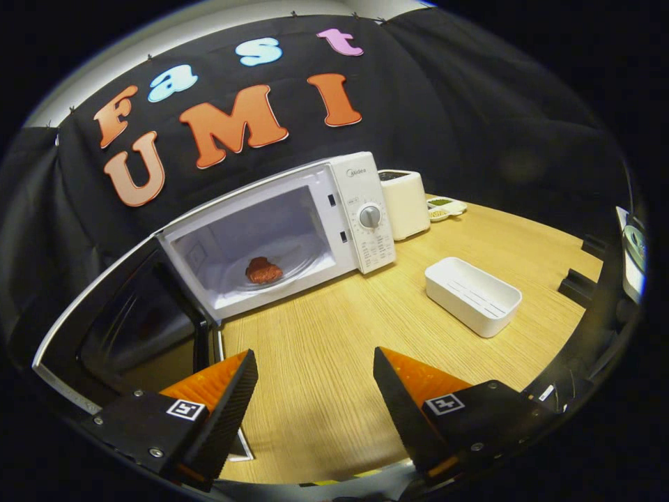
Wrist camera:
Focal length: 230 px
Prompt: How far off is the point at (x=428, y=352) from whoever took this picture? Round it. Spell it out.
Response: Twenty-five centimetres.

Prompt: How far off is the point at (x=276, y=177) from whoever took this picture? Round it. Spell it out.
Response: Thirty-four centimetres.

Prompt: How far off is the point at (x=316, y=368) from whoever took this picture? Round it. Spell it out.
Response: Twenty-seven centimetres.

